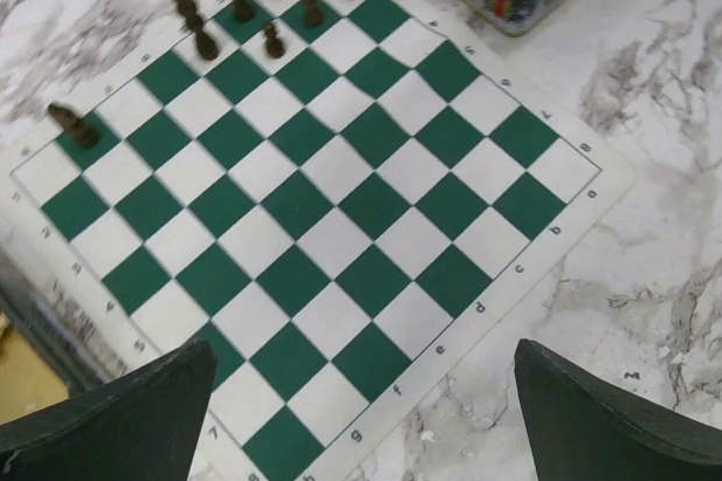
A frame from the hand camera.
The photo places the board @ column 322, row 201 at a depth of 13.6 in.
The approach-axis offset between the TCP and the dark brown pawn @ column 70, row 122 is 8.7 in.
